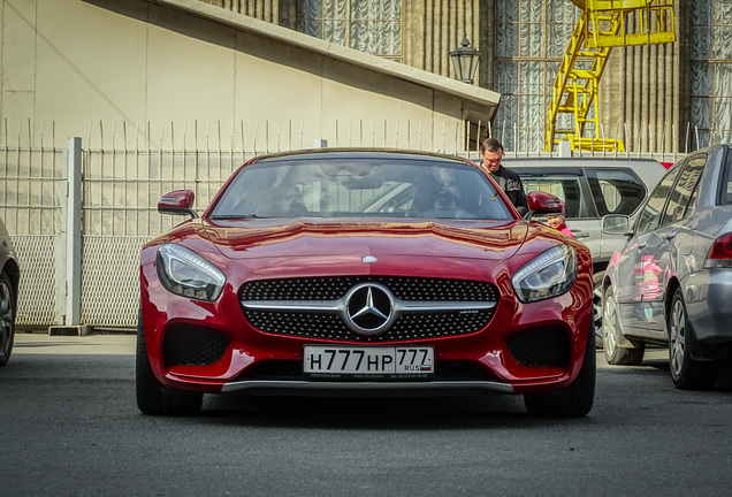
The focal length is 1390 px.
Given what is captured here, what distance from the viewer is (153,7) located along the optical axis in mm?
18656

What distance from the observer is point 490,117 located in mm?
19172

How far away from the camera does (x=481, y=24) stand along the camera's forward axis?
3105cm

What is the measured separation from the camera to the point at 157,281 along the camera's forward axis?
6406 mm

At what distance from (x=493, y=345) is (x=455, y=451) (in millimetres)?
813

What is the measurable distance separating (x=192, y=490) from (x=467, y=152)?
412 inches

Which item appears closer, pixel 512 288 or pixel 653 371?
pixel 512 288

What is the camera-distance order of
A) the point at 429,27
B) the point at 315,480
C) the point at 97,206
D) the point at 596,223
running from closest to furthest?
the point at 315,480
the point at 596,223
the point at 97,206
the point at 429,27

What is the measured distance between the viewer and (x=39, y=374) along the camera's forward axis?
907cm

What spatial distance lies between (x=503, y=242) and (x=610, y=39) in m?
23.3

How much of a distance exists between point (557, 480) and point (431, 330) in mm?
1444

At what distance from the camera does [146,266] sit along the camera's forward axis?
6523mm

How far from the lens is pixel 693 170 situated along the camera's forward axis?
30.2ft

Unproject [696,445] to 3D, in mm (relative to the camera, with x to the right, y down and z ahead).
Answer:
(1379, 823, 5801)

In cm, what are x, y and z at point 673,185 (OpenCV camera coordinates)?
(213, -43, 965)

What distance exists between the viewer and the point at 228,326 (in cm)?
617

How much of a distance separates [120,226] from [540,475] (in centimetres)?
1110

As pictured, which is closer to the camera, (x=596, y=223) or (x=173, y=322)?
(x=173, y=322)

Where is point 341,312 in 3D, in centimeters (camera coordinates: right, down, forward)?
(-11, 28, 611)

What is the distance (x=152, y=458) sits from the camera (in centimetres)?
528

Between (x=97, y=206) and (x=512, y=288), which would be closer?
(x=512, y=288)

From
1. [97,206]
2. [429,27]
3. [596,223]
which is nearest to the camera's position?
[596,223]

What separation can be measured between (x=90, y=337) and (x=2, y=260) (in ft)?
17.5
